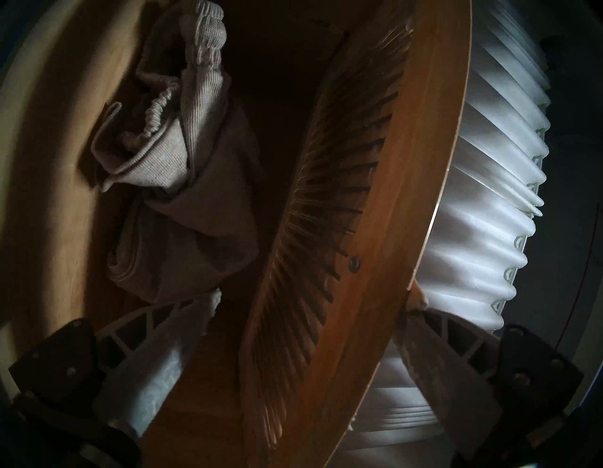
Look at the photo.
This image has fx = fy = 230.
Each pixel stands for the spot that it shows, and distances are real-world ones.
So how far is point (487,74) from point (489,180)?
61.7 cm.
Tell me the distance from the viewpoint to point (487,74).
103.1 cm.
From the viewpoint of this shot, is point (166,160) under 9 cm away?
No.
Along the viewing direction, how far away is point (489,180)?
115.0 cm.
